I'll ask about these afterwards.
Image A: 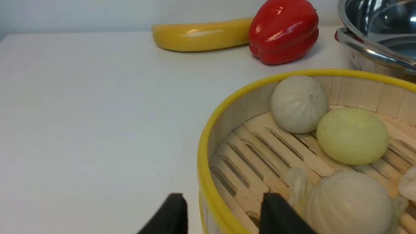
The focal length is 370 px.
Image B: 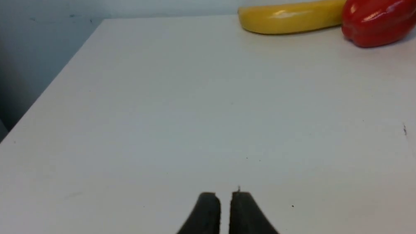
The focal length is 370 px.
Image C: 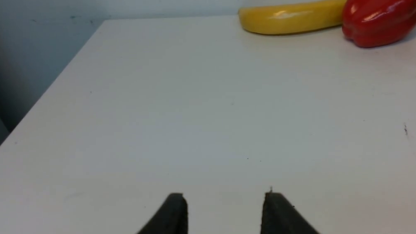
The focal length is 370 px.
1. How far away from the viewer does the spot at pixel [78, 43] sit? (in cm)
63.9
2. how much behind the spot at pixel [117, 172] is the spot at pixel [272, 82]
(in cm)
8.0
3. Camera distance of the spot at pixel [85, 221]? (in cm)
29.5
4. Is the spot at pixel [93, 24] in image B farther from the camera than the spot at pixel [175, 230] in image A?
yep
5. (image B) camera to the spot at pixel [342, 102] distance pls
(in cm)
37.0
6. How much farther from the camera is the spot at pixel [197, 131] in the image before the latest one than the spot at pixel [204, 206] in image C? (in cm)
6.8
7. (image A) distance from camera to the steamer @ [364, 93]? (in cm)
35.5
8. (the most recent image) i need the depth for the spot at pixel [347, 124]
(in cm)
34.7
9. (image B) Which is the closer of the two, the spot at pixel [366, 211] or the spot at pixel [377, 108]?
spot at pixel [366, 211]
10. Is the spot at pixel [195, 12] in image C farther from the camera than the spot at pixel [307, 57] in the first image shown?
yep
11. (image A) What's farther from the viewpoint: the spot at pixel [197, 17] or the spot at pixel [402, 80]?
spot at pixel [197, 17]
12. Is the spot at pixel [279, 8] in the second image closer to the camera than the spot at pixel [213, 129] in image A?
nope
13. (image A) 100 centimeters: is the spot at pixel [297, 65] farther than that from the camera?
nope
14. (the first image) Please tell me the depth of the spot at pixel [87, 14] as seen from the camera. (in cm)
55.3
